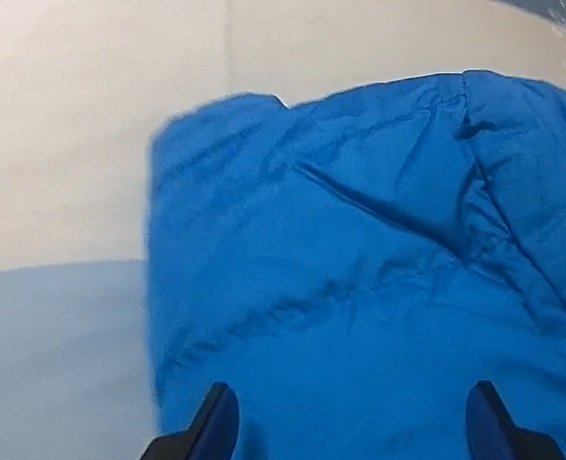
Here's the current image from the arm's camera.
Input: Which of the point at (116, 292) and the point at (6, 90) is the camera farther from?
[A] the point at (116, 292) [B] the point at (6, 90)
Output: B
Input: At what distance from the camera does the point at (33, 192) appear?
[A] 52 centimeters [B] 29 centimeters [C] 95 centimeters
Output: B
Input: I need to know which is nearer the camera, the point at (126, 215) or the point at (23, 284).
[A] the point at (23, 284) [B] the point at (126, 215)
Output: A
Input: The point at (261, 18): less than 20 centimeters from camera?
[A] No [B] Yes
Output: A
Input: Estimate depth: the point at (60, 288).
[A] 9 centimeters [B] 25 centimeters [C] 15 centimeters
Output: B
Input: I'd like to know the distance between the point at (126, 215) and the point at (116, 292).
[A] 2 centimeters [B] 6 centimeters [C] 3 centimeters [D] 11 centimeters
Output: B
